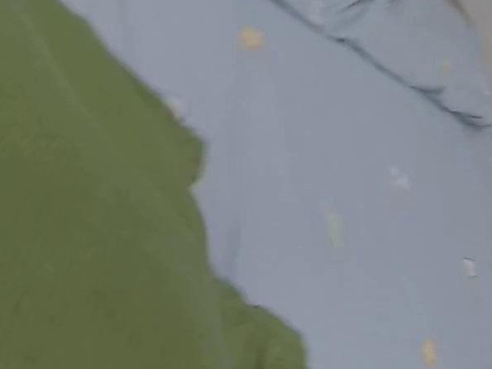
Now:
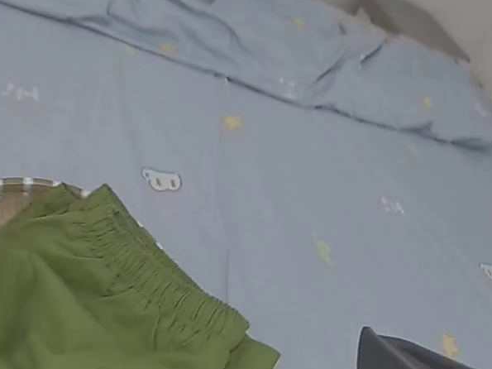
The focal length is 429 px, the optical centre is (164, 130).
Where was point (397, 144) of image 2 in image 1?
[407, 104]
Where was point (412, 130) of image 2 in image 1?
[422, 90]
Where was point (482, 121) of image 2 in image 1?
[485, 98]
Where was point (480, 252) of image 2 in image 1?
[464, 245]
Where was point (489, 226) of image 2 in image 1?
[474, 216]
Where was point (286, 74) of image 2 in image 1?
out of view
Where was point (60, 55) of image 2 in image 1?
out of view
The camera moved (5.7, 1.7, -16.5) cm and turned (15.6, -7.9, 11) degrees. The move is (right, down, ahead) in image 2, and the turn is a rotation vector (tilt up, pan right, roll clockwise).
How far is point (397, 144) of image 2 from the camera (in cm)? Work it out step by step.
Same point in image 1: (407, 104)
Lens distortion: too large to triangulate
Depth by eye ≈ 81.2 cm
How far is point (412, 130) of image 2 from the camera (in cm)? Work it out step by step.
Same point in image 1: (422, 90)
Lens distortion: too large to triangulate
Depth by eye ≈ 86.4 cm
